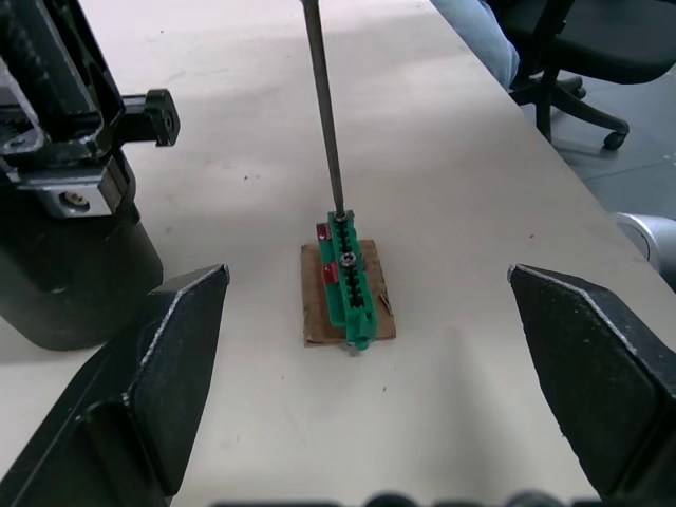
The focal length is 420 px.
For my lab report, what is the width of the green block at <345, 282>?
Around 1.4 cm, I'd say.
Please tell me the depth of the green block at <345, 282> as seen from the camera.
Depth: 12.8 cm.
